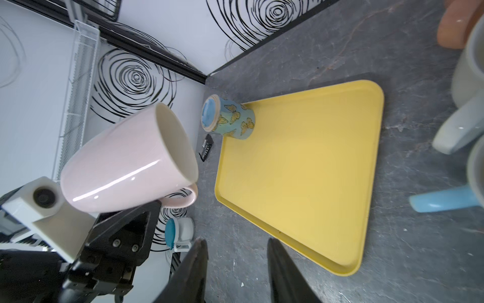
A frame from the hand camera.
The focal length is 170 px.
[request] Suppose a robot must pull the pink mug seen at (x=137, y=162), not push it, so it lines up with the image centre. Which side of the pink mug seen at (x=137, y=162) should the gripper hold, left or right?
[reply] Right.
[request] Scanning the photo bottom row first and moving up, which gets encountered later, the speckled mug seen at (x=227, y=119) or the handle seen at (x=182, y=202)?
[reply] The speckled mug.
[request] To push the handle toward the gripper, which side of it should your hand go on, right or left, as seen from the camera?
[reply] Left.
